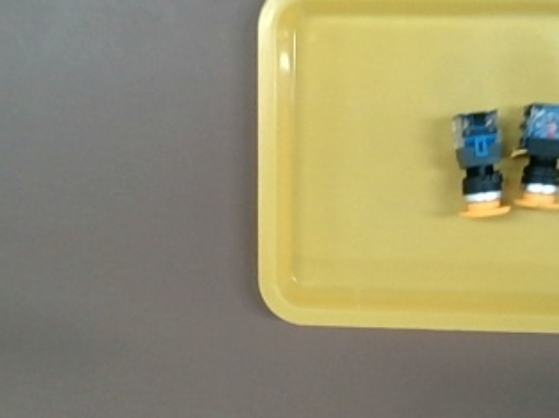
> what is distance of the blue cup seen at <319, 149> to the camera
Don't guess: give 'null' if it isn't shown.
null
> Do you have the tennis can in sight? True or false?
false
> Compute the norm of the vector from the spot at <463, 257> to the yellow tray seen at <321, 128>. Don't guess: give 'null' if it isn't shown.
approx. 15.5cm
